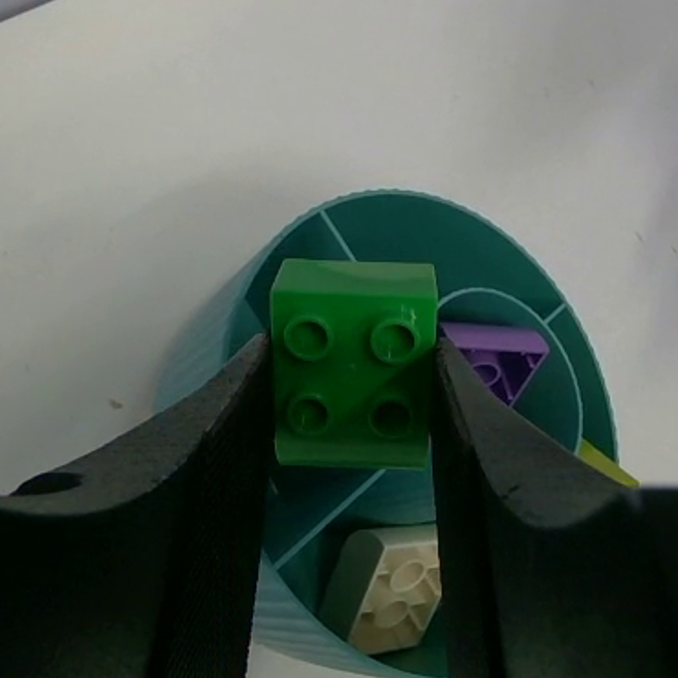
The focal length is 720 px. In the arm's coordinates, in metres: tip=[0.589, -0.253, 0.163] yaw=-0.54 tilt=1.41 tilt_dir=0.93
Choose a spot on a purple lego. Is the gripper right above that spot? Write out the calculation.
Purple lego: at (504, 356)
Spot straight below the gripper: (353, 350)
Offset right in the image ~ 0.061 m
Offset up in the image ~ 0.019 m
Image right, in the arm's axes = (cos(yaw), sin(yaw)) = (cos(-0.54), sin(-0.54)) = (0.858, -0.514)
Image up, in the arm's axes = (-sin(yaw), cos(yaw)) = (0.514, 0.858)
Move = offset right * image right + offset up * image up = 0.061 * (0.858, -0.514) + 0.019 * (0.514, 0.858) = (0.062, -0.015) m
Target = tip + move = (0.589, -0.253) + (0.062, -0.015) = (0.651, -0.268) m
Distance to move = sqrt(0.062**2 + (-0.015)**2) = 0.064 m
Lined up (within 0.02 m)? 0.064 >= 0.02, so no
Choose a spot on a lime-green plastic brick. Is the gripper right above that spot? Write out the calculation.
Lime-green plastic brick: at (354, 325)
Spot straight below the gripper: (353, 350)
Offset right in the image ~ -0.007 m
Offset up in the image ~ -0.001 m
Image right, in the arm's axes = (cos(yaw), sin(yaw)) = (cos(-0.54), sin(-0.54)) = (0.858, -0.514)
Image up, in the arm's axes = (-sin(yaw), cos(yaw)) = (0.514, 0.858)
Move = offset right * image right + offset up * image up = -0.007 * (0.858, -0.514) + (-0.001) * (0.514, 0.858) = (-0.007, 0.003) m
Target = tip + move = (0.589, -0.253) + (-0.007, 0.003) = (0.582, -0.250) m
Distance to move = sqrt((-0.007)**2 + 0.003**2) = 0.008 m
Lined up (within 0.02 m)? 0.008 < 0.02, so yes
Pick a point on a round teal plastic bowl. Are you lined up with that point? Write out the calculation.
Round teal plastic bowl: at (382, 237)
Spot straight below the gripper: (353, 350)
Offset right in the image ~ 0.045 m
Offset up in the image ~ 0.075 m
Image right, in the arm's axes = (cos(yaw), sin(yaw)) = (cos(-0.54), sin(-0.54)) = (0.858, -0.514)
Image up, in the arm's axes = (-sin(yaw), cos(yaw)) = (0.514, 0.858)
Move = offset right * image right + offset up * image up = 0.045 * (0.858, -0.514) + 0.075 * (0.514, 0.858) = (0.077, 0.041) m
Target = tip + move = (0.589, -0.253) + (0.077, 0.041) = (0.666, -0.212) m
Distance to move = sqrt(0.077**2 + 0.041**2) = 0.087 m
Lined up (within 0.02 m)? 0.087 >= 0.02, so no
